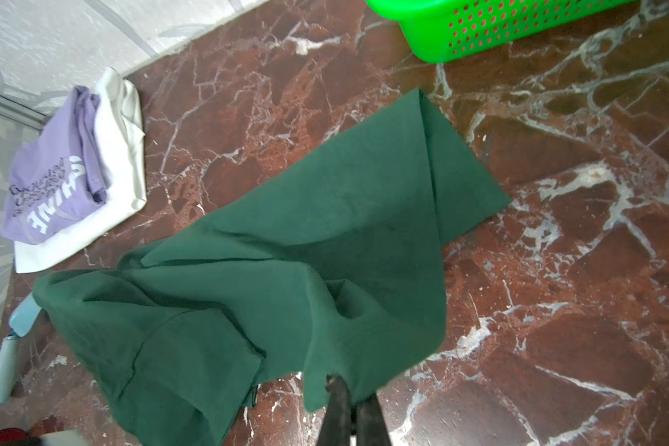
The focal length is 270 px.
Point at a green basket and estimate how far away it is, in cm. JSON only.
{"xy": [450, 30], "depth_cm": 22.1}
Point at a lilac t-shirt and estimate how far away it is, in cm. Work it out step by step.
Location: (57, 185)
Edges: (48, 237), (73, 89)
Apparent size = √((73 - 48)² + (237 - 89)²) = 150 px
True size ≈ 22.7 cm
Distance from the camera = focal length · true size / apparent size = 270 · 22.7 / 150 = 40.9 cm
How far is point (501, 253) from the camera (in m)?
0.225
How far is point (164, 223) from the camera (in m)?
0.385
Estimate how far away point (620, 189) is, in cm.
20.4
